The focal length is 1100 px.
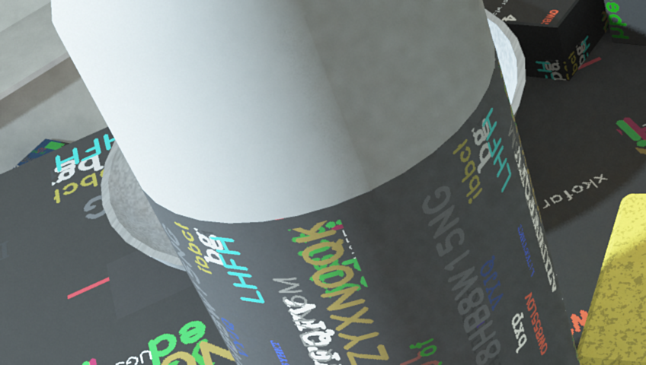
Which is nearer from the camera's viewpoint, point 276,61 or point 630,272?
point 276,61

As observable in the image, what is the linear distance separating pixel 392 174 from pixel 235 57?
0.119 feet

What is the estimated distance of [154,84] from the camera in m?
0.179

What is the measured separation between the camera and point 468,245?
20.6 cm

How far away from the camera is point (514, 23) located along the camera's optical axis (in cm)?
45.1

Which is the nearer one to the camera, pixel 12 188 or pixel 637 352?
pixel 637 352

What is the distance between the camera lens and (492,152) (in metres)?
0.206

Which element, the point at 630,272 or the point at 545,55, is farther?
the point at 545,55

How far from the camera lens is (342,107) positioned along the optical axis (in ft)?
0.590

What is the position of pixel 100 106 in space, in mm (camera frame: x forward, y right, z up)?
(198, -40, 14)

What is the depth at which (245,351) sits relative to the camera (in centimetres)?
22.7

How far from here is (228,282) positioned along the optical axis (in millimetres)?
209

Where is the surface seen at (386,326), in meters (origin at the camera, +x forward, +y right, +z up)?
(0.208, 0.012, -0.027)

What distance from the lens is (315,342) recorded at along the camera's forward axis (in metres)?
0.211

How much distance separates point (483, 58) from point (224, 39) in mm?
54

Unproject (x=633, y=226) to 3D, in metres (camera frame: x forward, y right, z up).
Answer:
(0.341, 0.096, -0.014)

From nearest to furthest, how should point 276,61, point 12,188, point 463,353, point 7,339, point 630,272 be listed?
point 276,61
point 463,353
point 630,272
point 7,339
point 12,188

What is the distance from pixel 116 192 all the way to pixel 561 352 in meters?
0.226

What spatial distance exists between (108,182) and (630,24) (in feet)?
0.725

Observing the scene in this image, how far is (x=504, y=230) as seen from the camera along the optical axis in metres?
0.214

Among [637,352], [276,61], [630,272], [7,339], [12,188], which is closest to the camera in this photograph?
[276,61]

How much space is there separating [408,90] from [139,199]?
0.866 ft

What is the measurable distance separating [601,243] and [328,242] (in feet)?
0.674
